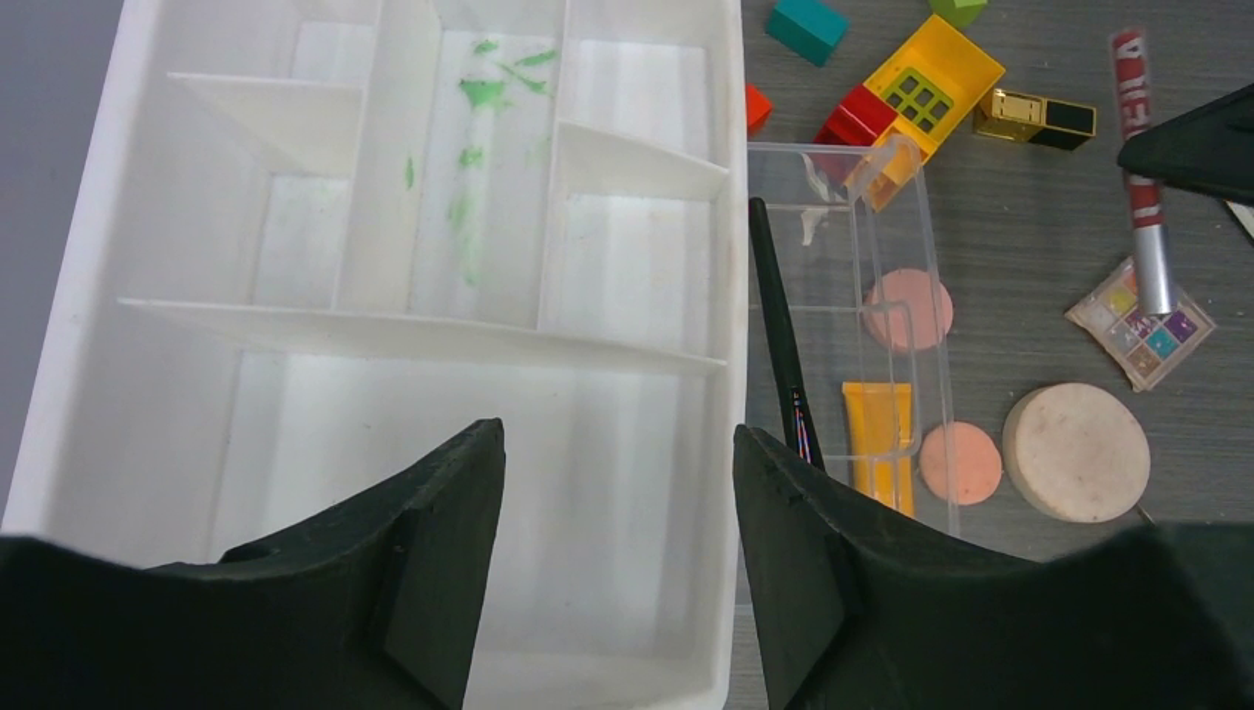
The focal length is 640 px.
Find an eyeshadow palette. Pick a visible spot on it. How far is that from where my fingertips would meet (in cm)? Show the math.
Where the fingertips would meet: at (616, 436), depth ~ 14.9 cm
Eyeshadow palette: at (1146, 340), depth ~ 43.0 cm
Ahead = object depth - fingertip depth = 43.0 - 14.9 = 28.1 cm
Right of the fingertips ~ 35.6 cm
Down from the fingertips ~ -3.0 cm
Straight-line distance = sqrt(ahead**2 + right**2 + down**2) = sqrt(28.1**2 + 35.6**2 + (-3.0)**2) = 45.5 cm
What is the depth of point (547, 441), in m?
0.204
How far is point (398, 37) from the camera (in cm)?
20.3
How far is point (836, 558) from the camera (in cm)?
7.7
